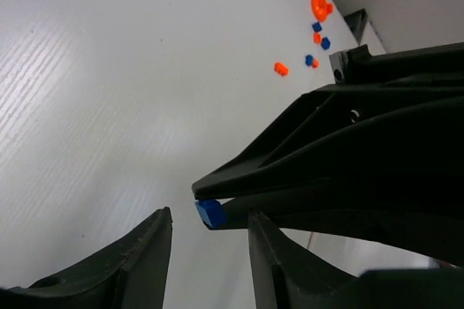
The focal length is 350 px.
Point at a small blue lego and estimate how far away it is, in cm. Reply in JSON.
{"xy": [209, 209], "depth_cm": 15.9}
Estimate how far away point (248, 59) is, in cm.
46.7
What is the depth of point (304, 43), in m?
0.568
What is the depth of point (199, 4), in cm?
41.3
